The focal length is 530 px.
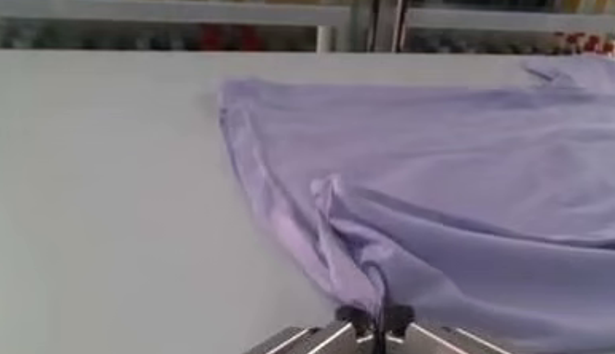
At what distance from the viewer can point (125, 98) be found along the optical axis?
1.361ft

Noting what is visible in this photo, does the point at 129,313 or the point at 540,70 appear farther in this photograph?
the point at 540,70

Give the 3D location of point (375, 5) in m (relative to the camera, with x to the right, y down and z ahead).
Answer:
(0.126, -0.314, 0.965)

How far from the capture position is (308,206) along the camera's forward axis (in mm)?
298

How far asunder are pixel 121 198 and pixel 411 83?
0.976 ft

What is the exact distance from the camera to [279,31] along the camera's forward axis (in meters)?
1.241

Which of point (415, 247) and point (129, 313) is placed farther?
point (415, 247)

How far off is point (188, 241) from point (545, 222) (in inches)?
8.11

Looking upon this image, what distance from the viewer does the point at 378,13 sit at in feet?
3.169

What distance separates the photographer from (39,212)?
0.931 ft

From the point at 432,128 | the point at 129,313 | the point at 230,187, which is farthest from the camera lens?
the point at 432,128

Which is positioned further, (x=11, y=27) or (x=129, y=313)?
(x=11, y=27)

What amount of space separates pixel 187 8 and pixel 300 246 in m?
0.806

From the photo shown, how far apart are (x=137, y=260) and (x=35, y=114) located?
18.6 cm

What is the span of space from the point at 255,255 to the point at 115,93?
0.225 meters

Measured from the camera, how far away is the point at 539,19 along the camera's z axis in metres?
1.133

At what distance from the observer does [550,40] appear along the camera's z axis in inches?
55.45

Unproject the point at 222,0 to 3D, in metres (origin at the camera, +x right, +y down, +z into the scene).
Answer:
(-0.155, -0.324, 0.985)

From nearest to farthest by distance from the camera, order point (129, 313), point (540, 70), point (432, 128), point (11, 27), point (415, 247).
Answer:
point (129, 313) < point (415, 247) < point (432, 128) < point (540, 70) < point (11, 27)

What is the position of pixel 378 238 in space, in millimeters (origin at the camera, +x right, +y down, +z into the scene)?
(35, 30, 258)

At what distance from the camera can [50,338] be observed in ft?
0.699

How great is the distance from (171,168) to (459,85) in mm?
294

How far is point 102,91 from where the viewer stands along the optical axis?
42.3cm
